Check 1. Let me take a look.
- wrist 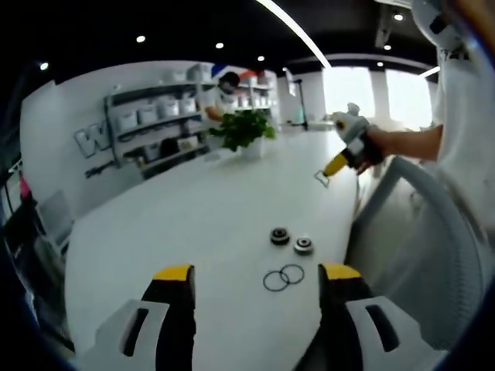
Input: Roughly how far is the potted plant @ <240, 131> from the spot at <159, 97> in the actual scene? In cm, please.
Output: roughly 235.3 cm
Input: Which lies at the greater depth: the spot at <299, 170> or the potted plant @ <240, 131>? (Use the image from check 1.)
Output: the potted plant @ <240, 131>
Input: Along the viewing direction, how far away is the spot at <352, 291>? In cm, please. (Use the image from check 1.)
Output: roughly 6.3 cm
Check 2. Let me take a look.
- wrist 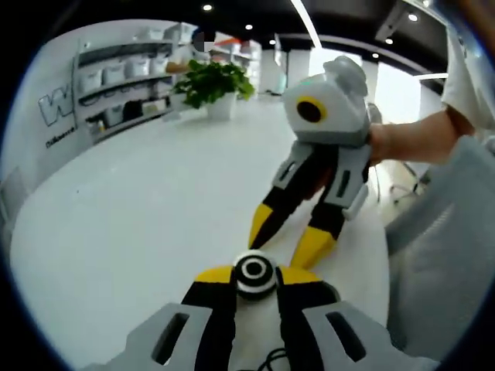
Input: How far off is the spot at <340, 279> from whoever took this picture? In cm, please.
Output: roughly 12.8 cm
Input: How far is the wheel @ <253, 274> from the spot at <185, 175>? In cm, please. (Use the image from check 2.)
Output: roughly 22.5 cm
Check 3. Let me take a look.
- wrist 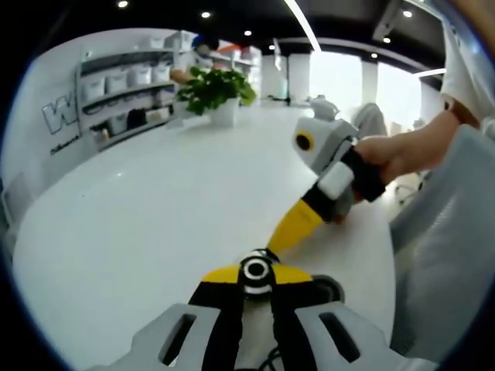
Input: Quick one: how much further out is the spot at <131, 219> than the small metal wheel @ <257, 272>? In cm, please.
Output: roughly 8.1 cm
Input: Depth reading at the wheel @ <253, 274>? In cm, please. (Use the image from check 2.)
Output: roughly 11.9 cm
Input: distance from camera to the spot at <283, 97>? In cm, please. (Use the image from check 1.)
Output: roughly 475.5 cm
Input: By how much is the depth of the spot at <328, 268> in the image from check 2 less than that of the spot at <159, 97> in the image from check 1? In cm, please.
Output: 201.2 cm
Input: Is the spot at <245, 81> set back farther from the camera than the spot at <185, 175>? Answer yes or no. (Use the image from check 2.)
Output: yes
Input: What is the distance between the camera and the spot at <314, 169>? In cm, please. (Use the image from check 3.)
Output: roughly 20.6 cm
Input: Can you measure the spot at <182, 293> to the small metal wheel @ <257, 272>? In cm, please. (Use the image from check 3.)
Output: roughly 7.3 cm
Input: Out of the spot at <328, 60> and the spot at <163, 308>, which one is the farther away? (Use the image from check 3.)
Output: the spot at <328, 60>
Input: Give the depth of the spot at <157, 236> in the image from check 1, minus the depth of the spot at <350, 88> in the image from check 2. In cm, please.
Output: 30.8 cm
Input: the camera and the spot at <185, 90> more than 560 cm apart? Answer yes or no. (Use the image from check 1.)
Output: no
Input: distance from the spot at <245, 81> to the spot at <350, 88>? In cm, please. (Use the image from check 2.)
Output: roughly 66.8 cm
